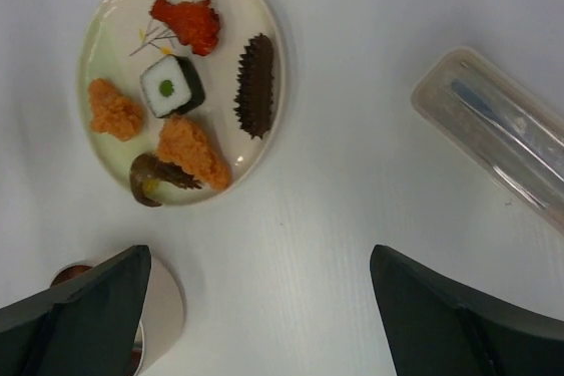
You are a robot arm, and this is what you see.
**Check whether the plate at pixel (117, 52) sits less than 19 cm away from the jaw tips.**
no

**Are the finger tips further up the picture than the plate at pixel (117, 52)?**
no

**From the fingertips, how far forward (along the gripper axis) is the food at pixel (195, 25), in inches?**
8.4 in

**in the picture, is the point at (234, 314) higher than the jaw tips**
no

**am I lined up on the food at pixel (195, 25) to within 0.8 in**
no

